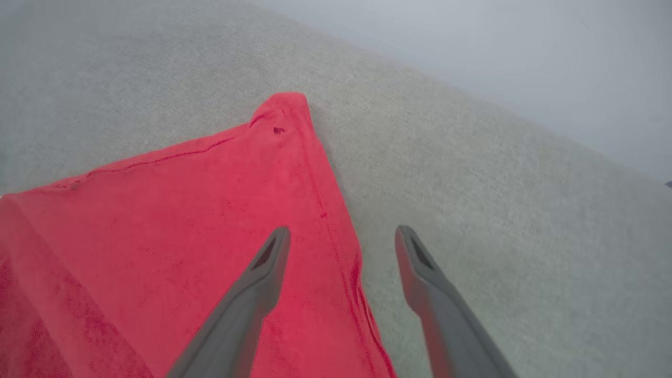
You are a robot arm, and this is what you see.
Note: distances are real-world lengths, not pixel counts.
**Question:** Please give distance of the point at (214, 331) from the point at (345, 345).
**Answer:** Measured point to point, the point at (214, 331) and the point at (345, 345) are 13.1 cm apart.

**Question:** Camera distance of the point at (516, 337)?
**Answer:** Along the camera's viewing axis, the point at (516, 337) is 17.0 cm out.

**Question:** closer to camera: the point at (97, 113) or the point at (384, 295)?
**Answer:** Looking at the point at (97, 113) and the point at (384, 295), the camera sits closer to the point at (384, 295).

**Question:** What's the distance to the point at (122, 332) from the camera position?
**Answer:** Along the camera's viewing axis, the point at (122, 332) is 17.1 cm out.

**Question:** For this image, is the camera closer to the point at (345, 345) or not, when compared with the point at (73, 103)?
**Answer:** yes

